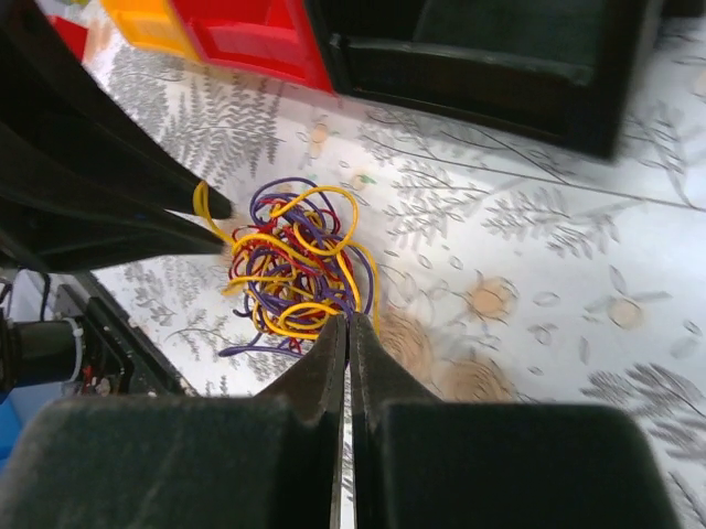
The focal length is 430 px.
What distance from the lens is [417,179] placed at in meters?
0.199

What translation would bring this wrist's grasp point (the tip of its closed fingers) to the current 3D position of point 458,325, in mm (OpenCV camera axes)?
(46, 5, 34)

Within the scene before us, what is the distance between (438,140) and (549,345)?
0.323 feet

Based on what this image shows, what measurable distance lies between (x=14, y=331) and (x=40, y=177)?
1.086ft

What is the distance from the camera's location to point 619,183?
0.148m

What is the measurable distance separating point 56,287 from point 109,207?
0.437 m

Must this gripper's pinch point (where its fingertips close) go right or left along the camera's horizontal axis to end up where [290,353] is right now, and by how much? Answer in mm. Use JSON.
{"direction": "left", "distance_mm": 34}

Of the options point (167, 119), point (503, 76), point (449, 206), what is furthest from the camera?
point (167, 119)

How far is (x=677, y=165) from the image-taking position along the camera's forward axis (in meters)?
0.137

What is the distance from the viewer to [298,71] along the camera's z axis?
20.4 cm

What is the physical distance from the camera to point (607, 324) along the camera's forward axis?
14.8 centimetres

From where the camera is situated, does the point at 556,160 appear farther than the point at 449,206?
No

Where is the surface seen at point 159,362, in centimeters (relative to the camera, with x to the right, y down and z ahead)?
(-15.9, 7.6, 35.4)

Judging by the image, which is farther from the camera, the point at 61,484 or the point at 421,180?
the point at 421,180

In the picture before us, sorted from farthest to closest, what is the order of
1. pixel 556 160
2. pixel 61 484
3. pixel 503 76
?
pixel 556 160 > pixel 503 76 > pixel 61 484

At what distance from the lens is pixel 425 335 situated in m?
0.193

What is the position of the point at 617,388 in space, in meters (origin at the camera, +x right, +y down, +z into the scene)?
(0.089, 0.040, 0.145)

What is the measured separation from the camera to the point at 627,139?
146mm

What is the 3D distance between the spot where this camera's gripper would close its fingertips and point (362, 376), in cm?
5.9

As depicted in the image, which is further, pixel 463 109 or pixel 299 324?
pixel 299 324

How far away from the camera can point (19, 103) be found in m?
0.155

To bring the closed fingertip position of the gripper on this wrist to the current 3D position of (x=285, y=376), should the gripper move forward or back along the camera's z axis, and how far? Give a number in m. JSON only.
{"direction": "back", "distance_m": 0.057}

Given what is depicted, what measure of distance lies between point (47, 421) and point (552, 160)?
6.71 inches

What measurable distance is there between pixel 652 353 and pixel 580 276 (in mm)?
33

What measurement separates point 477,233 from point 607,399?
0.252ft

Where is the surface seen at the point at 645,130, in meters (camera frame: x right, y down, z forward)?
(0.098, -0.046, 0.143)

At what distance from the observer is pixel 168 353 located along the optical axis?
33.7cm
